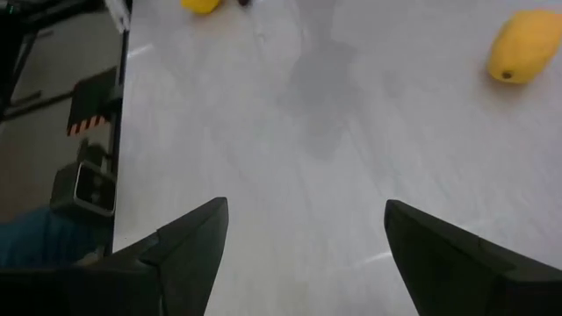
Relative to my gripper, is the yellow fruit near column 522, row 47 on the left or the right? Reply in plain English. From what I can see, right.
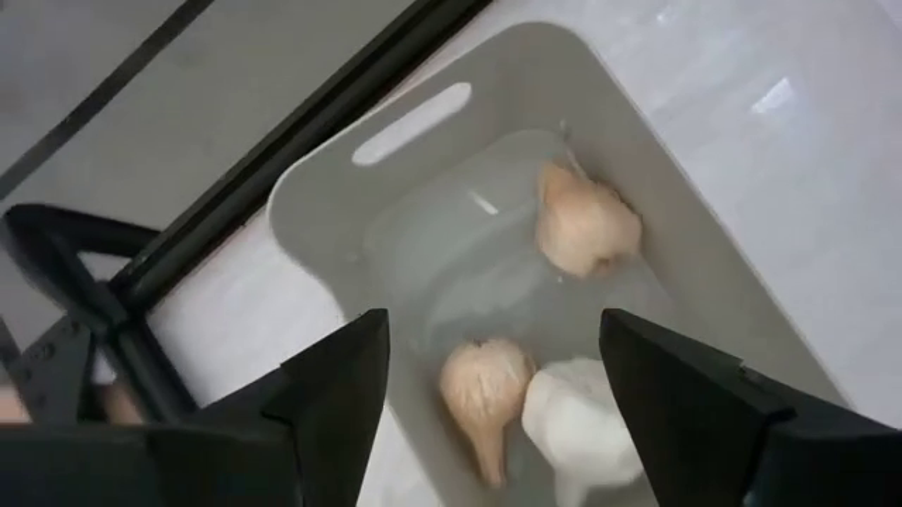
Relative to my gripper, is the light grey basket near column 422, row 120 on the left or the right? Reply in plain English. From what I can see, left.
